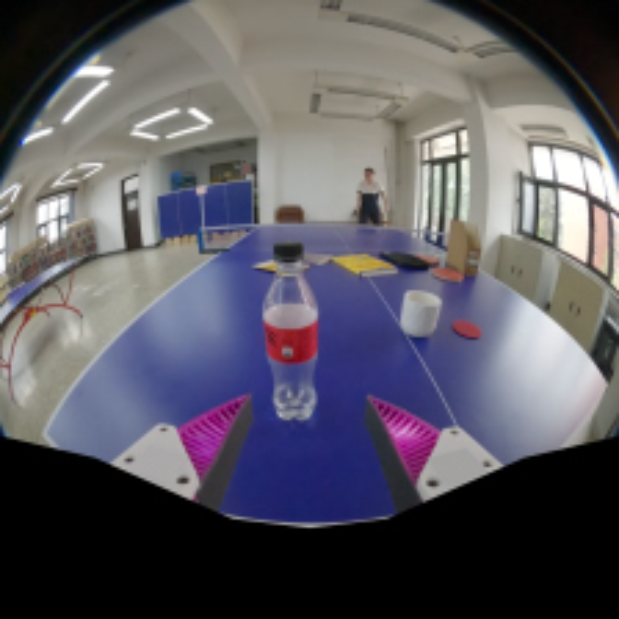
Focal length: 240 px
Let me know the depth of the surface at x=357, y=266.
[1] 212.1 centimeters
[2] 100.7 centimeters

[2] 100.7 centimeters

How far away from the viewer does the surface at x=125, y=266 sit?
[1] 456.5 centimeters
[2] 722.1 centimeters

[1] 456.5 centimeters

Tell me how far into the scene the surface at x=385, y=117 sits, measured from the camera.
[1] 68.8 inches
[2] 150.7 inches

[2] 150.7 inches

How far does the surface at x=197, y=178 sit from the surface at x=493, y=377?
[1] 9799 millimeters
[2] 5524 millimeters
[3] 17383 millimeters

[1] 9799 millimeters

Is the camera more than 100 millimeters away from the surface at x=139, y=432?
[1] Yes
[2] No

[1] Yes

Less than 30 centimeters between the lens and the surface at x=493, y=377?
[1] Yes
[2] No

[2] No

